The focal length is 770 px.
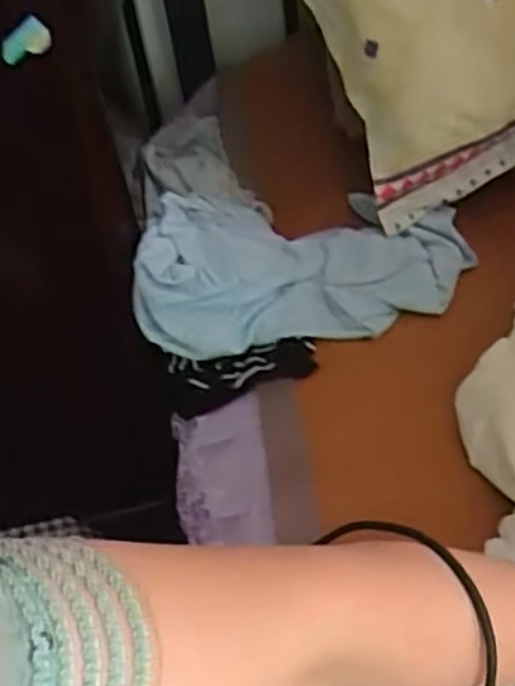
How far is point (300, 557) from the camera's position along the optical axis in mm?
332

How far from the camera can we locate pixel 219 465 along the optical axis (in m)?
0.769

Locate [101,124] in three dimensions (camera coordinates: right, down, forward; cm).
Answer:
(-14.7, -20.6, 81.2)

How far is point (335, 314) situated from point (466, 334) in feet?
0.453

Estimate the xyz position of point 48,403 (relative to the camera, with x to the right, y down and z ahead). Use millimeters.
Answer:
(-321, 98, 1237)

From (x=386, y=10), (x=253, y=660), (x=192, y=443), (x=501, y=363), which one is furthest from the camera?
(x=386, y=10)

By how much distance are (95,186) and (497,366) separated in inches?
19.22

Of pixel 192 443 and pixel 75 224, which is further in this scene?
pixel 75 224

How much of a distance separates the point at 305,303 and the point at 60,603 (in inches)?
23.89

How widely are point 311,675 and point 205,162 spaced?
0.809m

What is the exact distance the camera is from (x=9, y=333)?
119.9 centimetres

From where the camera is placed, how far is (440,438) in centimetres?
73.3

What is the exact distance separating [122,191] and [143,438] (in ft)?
1.549

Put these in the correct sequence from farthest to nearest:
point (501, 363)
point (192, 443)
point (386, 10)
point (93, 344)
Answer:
point (93, 344), point (386, 10), point (192, 443), point (501, 363)

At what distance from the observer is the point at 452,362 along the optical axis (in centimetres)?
75.5

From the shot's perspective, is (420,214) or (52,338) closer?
(420,214)

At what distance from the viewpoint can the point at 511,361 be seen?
692 millimetres

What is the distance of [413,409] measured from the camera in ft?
2.434

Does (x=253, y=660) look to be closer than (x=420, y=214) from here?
Yes

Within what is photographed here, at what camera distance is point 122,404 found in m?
1.213

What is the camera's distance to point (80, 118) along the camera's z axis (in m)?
0.822

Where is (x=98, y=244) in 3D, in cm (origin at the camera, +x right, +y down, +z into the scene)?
(-19.2, -11.5, 100.2)

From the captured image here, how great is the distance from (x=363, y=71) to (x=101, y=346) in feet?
1.691
